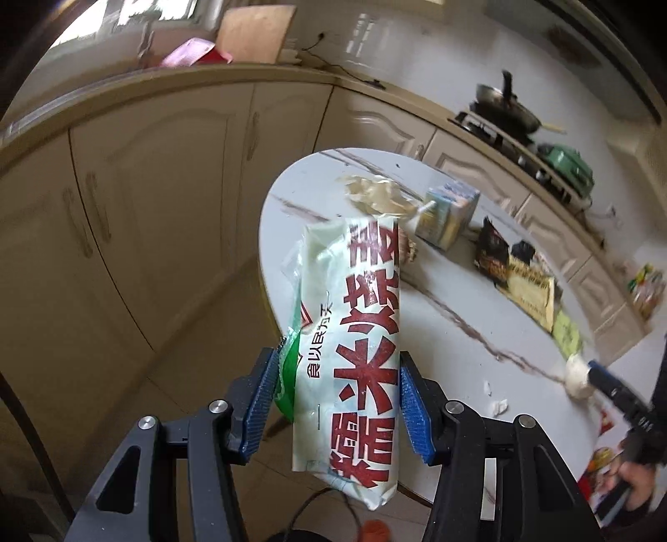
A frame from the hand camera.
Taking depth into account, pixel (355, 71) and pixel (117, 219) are 1366 mm apart.
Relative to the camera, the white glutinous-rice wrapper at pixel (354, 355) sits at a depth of 108 mm.
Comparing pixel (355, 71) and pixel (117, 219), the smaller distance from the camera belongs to pixel (117, 219).
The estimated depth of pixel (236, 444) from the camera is 63 mm.
